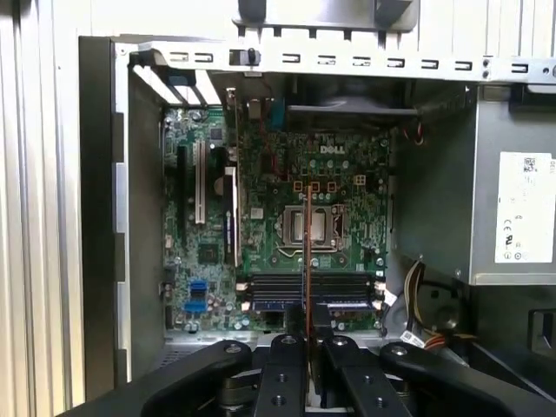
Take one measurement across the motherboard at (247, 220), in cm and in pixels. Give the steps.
Physical size ≈ 24.3 cm
Edges: (164, 219), (386, 223)
Size in the image = √((386 − 164)² + (223 − 219)²) = 222 px
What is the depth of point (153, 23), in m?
0.369
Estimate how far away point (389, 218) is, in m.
0.386
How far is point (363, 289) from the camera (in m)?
0.379
